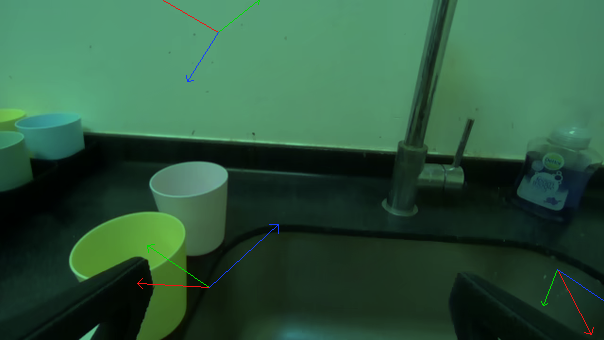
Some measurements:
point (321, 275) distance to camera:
419 mm
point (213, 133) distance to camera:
501 mm
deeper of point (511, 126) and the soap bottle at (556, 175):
Point (511, 126)
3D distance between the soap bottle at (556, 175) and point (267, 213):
380 mm
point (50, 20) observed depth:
442 mm
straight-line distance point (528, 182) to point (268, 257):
373 mm
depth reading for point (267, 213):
405 mm
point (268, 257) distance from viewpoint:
399 mm
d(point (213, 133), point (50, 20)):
276 mm
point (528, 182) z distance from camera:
429 mm
